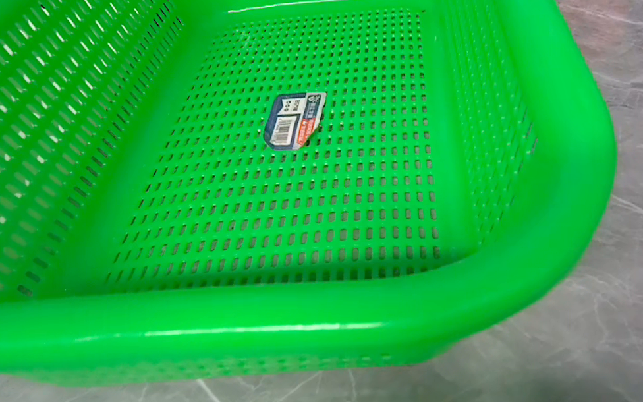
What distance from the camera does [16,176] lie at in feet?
0.770

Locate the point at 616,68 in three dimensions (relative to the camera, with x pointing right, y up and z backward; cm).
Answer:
(20.9, 8.8, -28.7)

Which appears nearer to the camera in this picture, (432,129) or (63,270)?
(63,270)

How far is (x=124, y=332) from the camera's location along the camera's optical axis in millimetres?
115

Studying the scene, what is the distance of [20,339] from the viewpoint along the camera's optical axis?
12.1 cm

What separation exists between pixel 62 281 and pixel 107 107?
106 millimetres

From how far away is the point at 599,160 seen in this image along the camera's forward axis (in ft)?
0.348

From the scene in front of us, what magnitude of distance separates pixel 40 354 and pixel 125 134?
8.04 inches

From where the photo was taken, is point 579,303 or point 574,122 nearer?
point 574,122

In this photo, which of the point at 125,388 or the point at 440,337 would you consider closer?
the point at 440,337

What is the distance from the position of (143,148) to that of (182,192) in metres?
0.053

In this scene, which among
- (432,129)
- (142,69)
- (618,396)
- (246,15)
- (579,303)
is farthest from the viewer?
(246,15)

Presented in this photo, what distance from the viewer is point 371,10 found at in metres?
0.381

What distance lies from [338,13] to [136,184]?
21.2 cm

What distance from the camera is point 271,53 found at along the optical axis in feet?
1.206

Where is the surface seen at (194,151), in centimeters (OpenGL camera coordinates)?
(-7.6, 2.8, -30.2)

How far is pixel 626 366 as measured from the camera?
15.8 centimetres

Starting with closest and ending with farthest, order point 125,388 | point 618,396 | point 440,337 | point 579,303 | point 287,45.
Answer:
point 440,337 → point 618,396 → point 579,303 → point 125,388 → point 287,45

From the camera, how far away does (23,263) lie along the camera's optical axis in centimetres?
22.6

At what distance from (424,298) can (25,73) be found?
9.31 inches

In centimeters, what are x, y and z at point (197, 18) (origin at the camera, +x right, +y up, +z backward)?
(-9.6, 14.0, -40.3)

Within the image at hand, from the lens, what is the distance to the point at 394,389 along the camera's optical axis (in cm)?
17.6

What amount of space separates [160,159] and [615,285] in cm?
27.0
